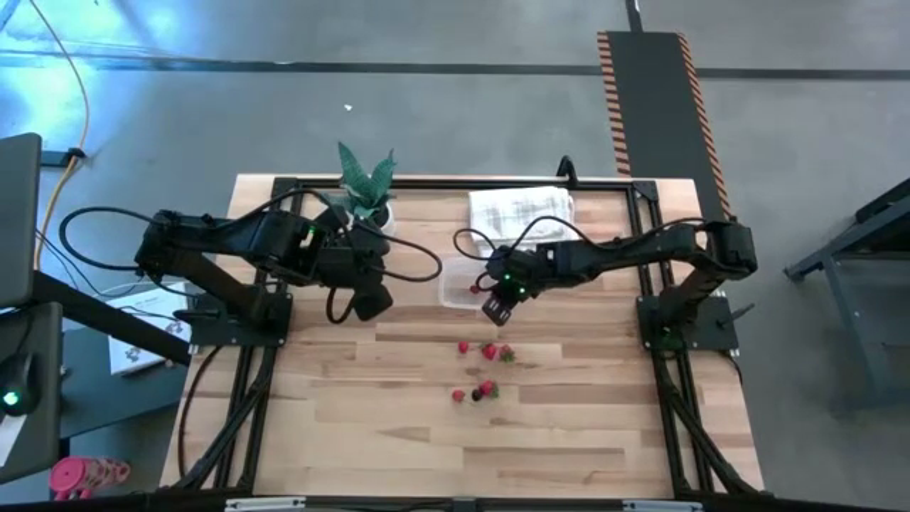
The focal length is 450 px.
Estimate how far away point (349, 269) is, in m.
0.581
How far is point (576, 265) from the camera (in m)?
0.757
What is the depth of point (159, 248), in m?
0.619
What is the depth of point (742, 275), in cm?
67.8
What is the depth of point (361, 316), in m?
0.707
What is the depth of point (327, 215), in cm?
72.8
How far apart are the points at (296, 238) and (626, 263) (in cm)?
50.6
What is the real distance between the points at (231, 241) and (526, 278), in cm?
48.1
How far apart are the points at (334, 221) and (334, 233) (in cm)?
2.3
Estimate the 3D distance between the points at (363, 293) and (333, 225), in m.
0.121
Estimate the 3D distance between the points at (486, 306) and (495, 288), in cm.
6.5
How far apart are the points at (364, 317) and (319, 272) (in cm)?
14.6
